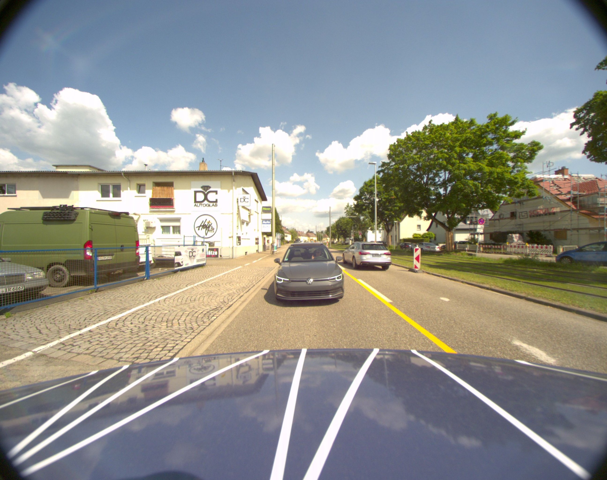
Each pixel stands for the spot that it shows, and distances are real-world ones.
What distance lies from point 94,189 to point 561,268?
32.7 m

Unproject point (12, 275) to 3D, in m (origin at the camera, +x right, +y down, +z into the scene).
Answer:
(-6.12, 0.70, 4.47)

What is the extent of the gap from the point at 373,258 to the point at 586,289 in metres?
6.79

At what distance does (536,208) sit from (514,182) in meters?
14.1

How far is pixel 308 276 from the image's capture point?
5.17m

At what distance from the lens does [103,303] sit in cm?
561

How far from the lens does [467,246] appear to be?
3241 centimetres

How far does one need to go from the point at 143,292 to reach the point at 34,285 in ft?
7.56

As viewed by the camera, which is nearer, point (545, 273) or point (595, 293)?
point (595, 293)

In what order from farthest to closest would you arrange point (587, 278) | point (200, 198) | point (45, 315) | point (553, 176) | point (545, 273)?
point (553, 176), point (200, 198), point (545, 273), point (587, 278), point (45, 315)

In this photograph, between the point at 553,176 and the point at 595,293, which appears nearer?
the point at 595,293

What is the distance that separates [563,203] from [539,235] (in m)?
4.07

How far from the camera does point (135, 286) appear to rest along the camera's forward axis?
7497 mm

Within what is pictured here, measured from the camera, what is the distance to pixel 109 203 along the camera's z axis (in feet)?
58.7

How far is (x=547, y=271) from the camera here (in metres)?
11.3

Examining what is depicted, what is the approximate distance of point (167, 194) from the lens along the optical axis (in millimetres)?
17668

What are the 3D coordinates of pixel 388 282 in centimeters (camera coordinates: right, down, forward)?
(321, 154, 819)

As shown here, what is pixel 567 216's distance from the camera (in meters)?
23.8

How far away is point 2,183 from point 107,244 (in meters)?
22.0

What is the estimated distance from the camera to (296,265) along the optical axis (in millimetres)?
7179

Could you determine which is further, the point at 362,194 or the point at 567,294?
the point at 362,194

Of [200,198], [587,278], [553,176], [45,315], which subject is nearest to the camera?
[45,315]

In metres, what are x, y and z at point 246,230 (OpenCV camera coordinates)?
(-5.74, -1.17, 20.91)
